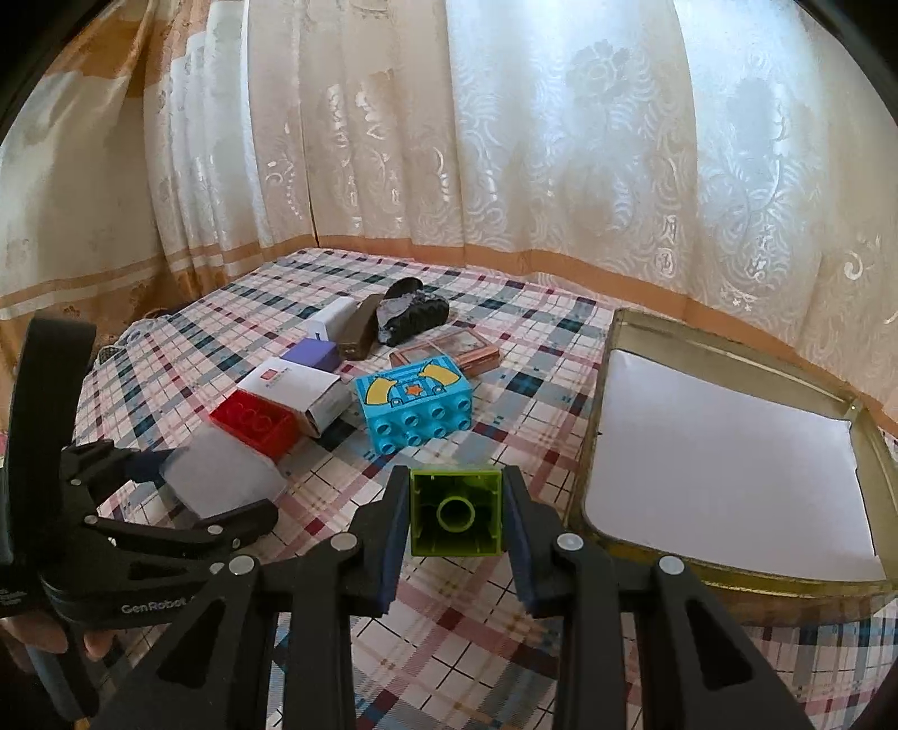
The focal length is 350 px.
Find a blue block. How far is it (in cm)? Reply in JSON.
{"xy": [413, 404], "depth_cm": 18.9}
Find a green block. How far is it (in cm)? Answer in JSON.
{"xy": [456, 508], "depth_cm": 11.6}
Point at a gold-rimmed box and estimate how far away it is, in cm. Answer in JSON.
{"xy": [715, 353], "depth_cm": 21.8}
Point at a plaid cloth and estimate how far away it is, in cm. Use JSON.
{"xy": [456, 655], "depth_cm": 10.9}
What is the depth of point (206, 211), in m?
0.654
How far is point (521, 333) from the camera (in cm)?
30.5
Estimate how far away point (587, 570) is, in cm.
6.5
